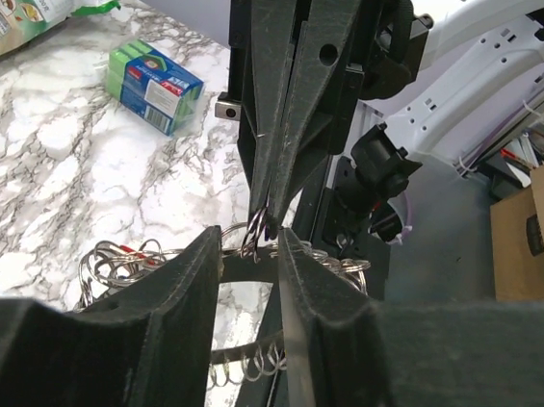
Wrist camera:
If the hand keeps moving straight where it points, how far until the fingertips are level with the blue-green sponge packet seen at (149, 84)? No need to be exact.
Approx. 36 centimetres

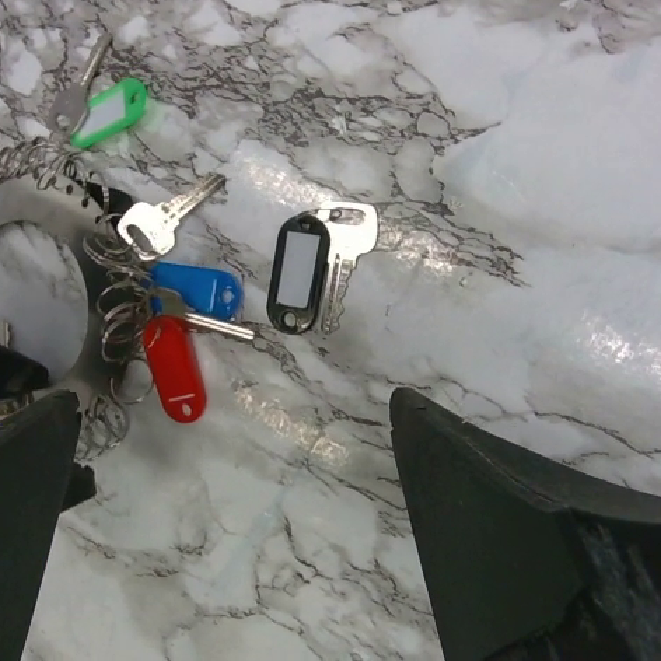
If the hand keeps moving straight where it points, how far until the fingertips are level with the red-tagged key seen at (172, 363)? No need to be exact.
Approx. 6 centimetres

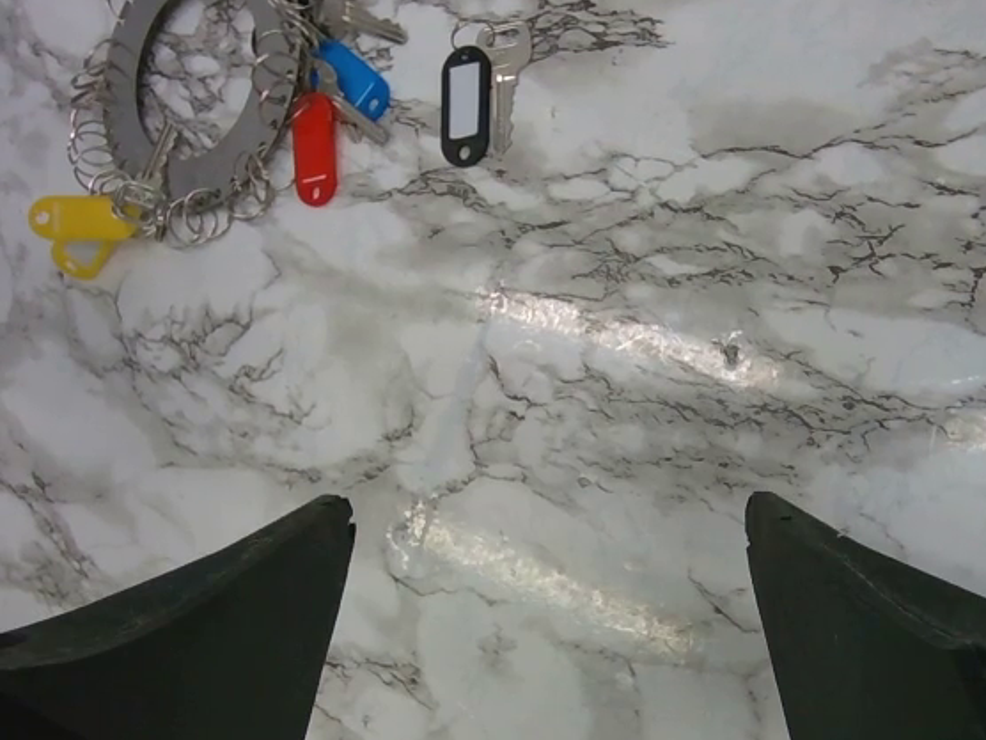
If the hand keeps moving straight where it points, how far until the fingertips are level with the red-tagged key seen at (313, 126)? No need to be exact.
Approx. 21 centimetres

